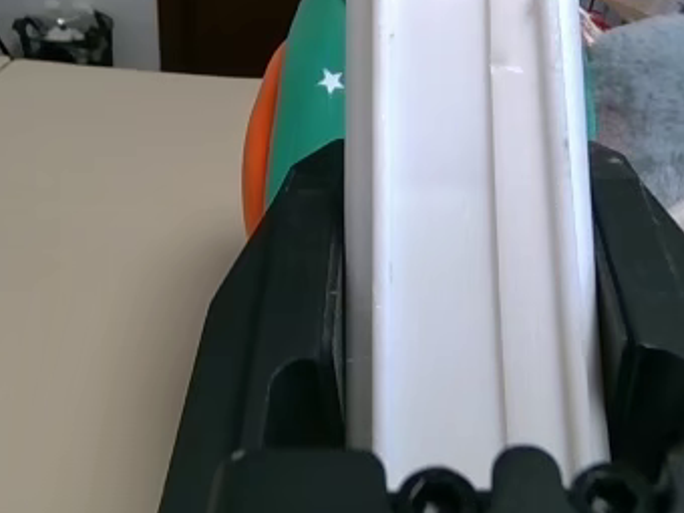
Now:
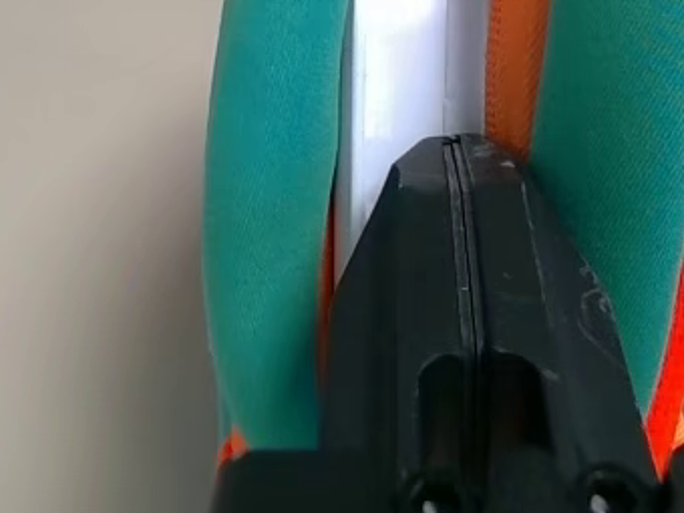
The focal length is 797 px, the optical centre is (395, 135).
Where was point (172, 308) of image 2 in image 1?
[166, 415]
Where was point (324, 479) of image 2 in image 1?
on the gripper
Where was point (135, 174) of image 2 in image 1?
[112, 319]
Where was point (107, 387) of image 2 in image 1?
[132, 481]
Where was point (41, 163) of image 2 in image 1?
[35, 326]
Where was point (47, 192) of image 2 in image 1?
[46, 347]
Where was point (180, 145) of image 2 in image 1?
[142, 290]
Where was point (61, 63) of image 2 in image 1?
[28, 241]
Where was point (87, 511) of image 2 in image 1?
out of view
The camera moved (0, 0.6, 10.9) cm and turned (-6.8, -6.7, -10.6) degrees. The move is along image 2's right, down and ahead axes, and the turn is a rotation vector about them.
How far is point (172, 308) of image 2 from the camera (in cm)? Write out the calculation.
In image 1: (166, 415)
Lens distortion: small
Without the rotation = (166, 415) rotated by (6.8, 6.7, 10.6) degrees = (233, 271)
Disparity in x = 233 - 172 = 61 px
Pixels from centre = 233 - 395 = -162 px
Depth = (focal length · move right - pixels from centre · move ahead) / disparity = (797 · 0 - (-162) · 10.9) / 61 = (0 - (-1765.8)) / 61 = 1765.8 / 61 = 28.9 cm
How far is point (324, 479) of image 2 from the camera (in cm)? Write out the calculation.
In image 1: it moves with the camera, so can't triangulate
Depth by eye ≈ 6.3 cm
